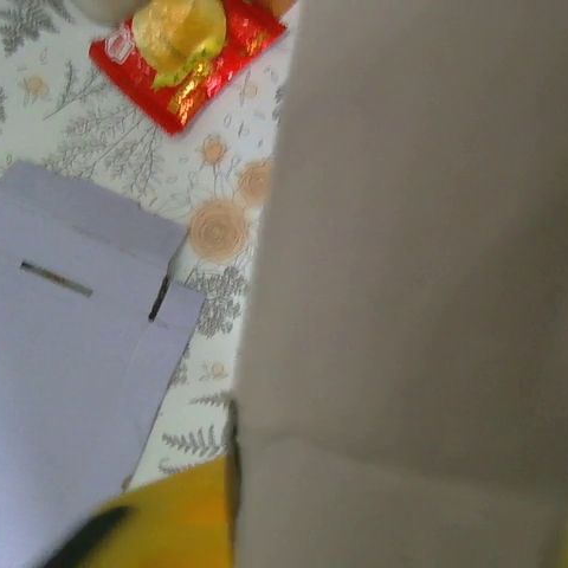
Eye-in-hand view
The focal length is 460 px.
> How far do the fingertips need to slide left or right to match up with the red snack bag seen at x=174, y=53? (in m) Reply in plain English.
Laterally, the red snack bag seen at x=174, y=53 lies away from the gripper tips by 0.118 meters left.
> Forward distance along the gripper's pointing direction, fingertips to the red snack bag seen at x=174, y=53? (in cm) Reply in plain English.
Along the gripper's pointing direction, the red snack bag seen at x=174, y=53 lies ahead of the fingertips by 26.5 centimeters.
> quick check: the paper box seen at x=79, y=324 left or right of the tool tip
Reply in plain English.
Aligning the TCP with the paper box seen at x=79, y=324 requires a shift to the left.
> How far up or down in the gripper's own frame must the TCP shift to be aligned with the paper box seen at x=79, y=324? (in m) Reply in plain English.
The gripper's vertical error to the paper box seen at x=79, y=324, expressed in its own frame, is 0.079 meters down.
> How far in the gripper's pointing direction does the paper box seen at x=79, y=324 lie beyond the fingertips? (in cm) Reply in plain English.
Along where the gripper points, the separation between its tips and the paper box seen at x=79, y=324 is 18.3 centimeters.
